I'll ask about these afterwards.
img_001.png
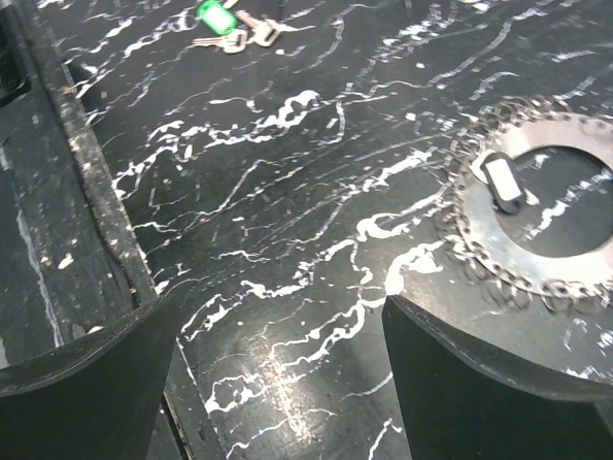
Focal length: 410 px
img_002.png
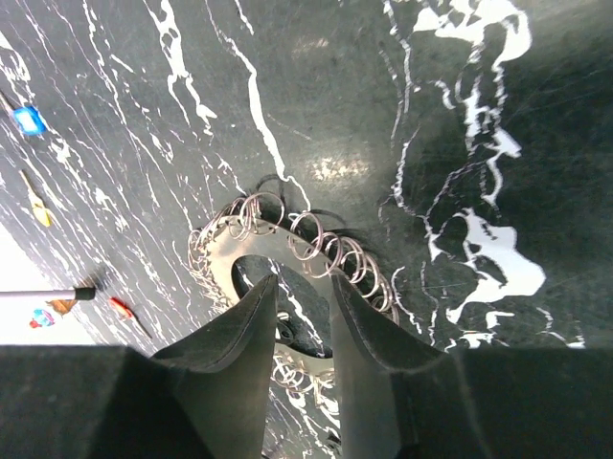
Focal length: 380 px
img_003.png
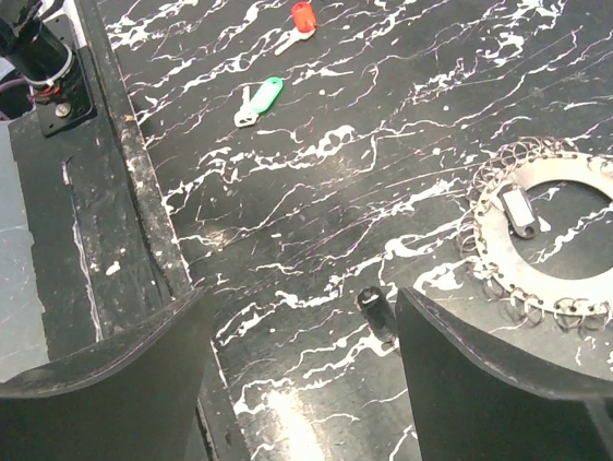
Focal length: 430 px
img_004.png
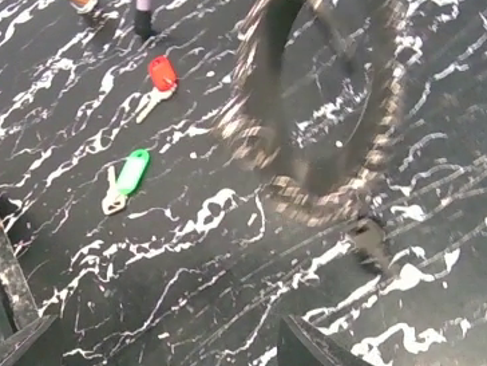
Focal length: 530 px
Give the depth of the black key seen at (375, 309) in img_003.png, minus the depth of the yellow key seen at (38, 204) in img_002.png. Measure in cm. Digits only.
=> -10
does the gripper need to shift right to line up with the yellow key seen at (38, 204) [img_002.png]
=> No
